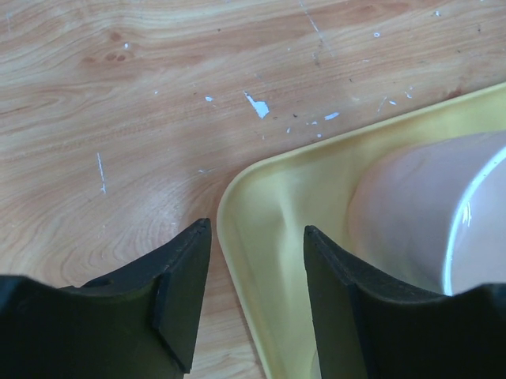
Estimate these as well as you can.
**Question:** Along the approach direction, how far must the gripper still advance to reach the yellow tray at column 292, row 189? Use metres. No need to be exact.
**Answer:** Around 0.03 m.

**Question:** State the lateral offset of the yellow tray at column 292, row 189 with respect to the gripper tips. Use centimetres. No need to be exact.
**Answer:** Right 2 cm.

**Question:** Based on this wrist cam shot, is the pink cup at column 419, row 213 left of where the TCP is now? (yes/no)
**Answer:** No.

